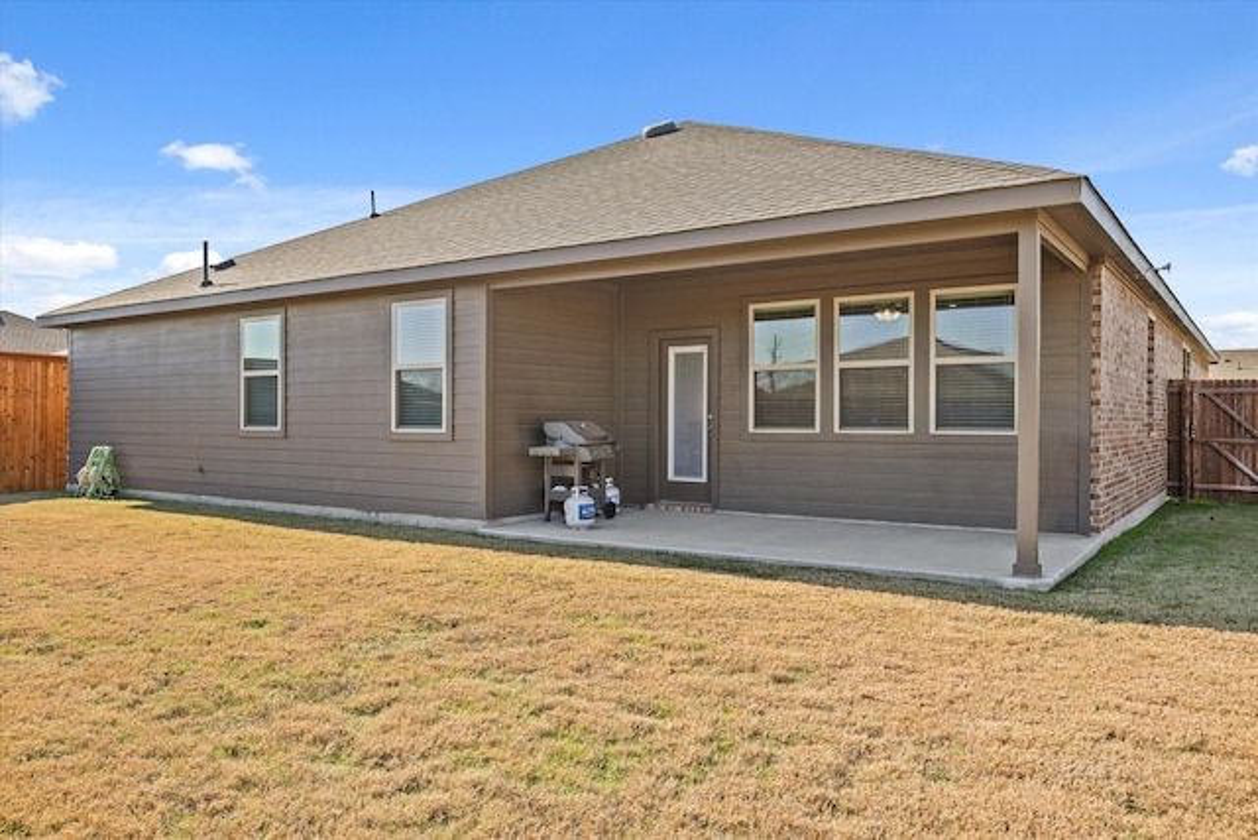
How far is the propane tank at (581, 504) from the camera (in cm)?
766.8
